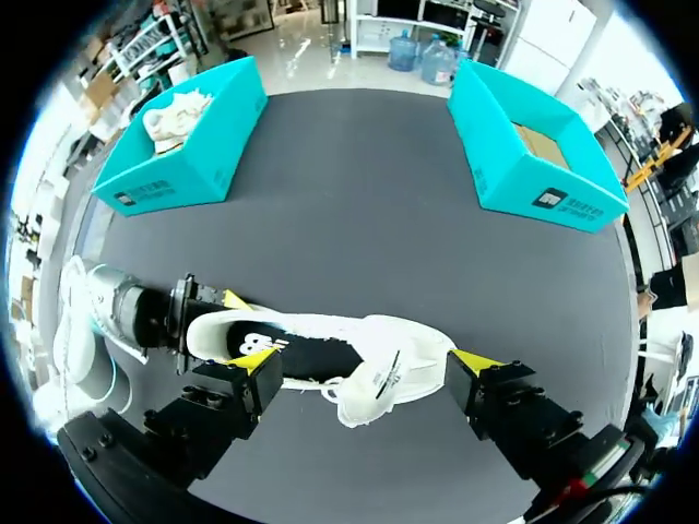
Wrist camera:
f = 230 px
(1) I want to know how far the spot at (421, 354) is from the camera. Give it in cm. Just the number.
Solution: 22.0
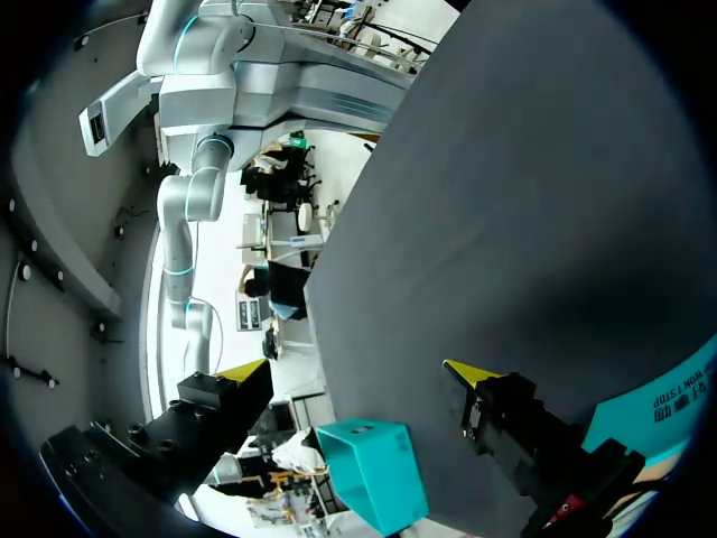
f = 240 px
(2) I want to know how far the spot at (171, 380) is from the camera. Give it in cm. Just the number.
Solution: 219.8
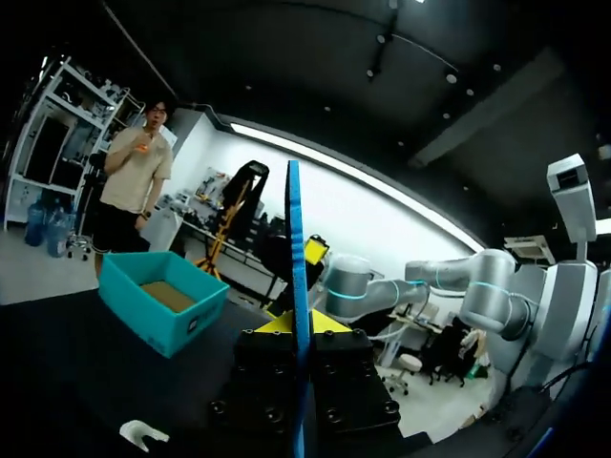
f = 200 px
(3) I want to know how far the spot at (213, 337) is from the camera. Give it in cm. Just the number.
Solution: 53.6
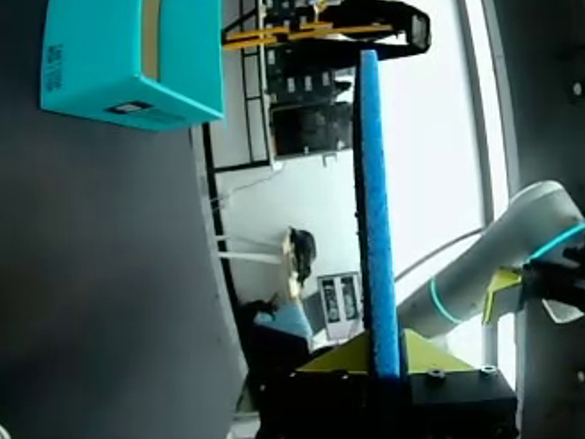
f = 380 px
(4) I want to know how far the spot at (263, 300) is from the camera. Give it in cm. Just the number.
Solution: 326.5
